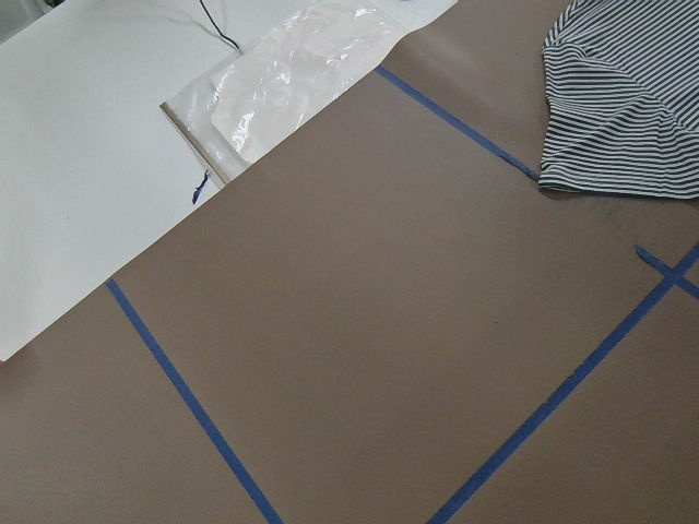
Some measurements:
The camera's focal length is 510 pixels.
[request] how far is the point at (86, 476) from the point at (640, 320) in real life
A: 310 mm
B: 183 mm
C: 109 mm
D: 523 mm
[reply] D: 523 mm
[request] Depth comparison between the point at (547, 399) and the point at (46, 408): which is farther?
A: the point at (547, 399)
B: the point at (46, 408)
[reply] B: the point at (46, 408)
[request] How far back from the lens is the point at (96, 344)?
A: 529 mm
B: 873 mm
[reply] A: 529 mm
